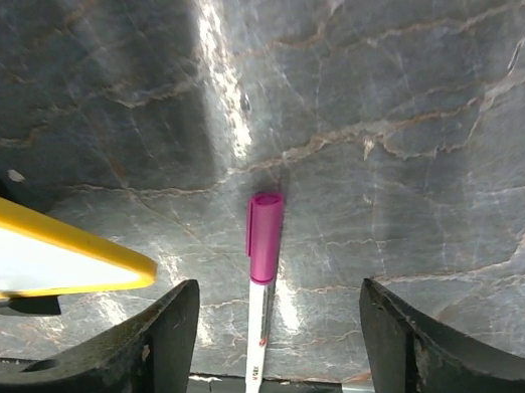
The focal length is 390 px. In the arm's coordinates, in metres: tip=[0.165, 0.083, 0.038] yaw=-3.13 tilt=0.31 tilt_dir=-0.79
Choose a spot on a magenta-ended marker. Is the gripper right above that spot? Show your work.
Magenta-ended marker: at (263, 215)
Spot straight below the gripper: (293, 242)
Offset right in the image ≈ -0.011 m
Offset up in the image ≈ 0.018 m
Image right, in the arm's axes = (cos(yaw), sin(yaw)) = (cos(-3.13), sin(-3.13)) = (-1.000, -0.012)
Image up, in the arm's axes = (-sin(yaw), cos(yaw)) = (0.012, -1.000)
Move = offset right * image right + offset up * image up = -0.011 * (-1.000, -0.012) + 0.018 * (0.012, -1.000) = (0.011, -0.018) m
New position = tip + move = (0.165, 0.083) + (0.011, -0.018) = (0.176, 0.065) m
Length of the move = sqrt(0.011^2 + (-0.018)^2) = 0.021 m
Lined up (within 0.02 m)? 0.021 >= 0.02, so no
